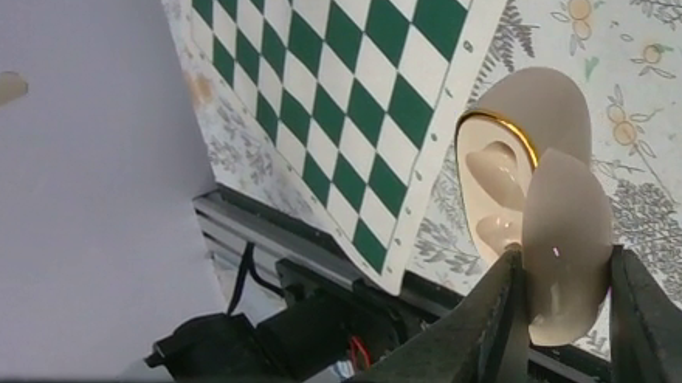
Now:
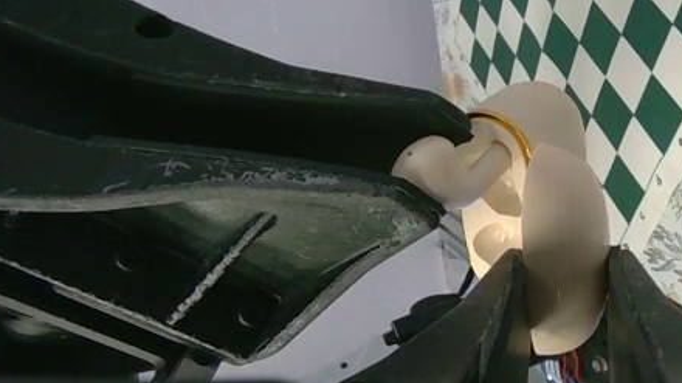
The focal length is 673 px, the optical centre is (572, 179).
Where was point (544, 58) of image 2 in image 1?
[290, 56]
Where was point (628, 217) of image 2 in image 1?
[395, 213]
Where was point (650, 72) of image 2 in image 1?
[396, 70]
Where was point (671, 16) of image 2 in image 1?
[409, 15]
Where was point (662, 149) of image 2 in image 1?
[417, 145]
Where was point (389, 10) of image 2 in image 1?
[108, 3]
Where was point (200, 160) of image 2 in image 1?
out of view
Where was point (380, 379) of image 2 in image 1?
on the gripper
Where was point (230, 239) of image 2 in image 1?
out of view
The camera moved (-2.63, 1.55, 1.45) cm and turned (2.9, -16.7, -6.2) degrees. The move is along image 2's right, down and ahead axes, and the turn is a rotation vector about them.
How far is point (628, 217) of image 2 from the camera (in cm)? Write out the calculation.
Same point in image 1: (395, 213)
Lens distortion: small
Corrected for the turn = (395, 213) rotated by (-2.9, 16.7, 6.2) degrees = (590, 237)
Disparity in x = 590 - 628 = -38 px
Pixels from centre = 590 - 572 = 18 px
Depth = (focal length * move right - pixels from centre * move ahead) / disparity = (673 * (-2.63) - 18 * 1.45) / (-38) = (-1769.99 - 26.1) / (-38) = -1796.09 / (-38) = 47.3 cm
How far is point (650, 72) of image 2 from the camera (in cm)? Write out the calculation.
Same point in image 1: (396, 70)
Lens distortion: small
Corrected for the turn = (396, 70) rotated by (-2.9, 16.7, 6.2) degrees = (607, 100)
Disparity in x = 607 - 650 = -43 px
Pixels from centre = 607 - 572 = 35 px
Depth = (focal length * move right - pixels from centre * move ahead) / disparity = (673 * (-2.63) - 35 * 1.45) / (-43) = (-1769.99 - 50.75) / (-43) = -1820.74 / (-43) = 42.3 cm
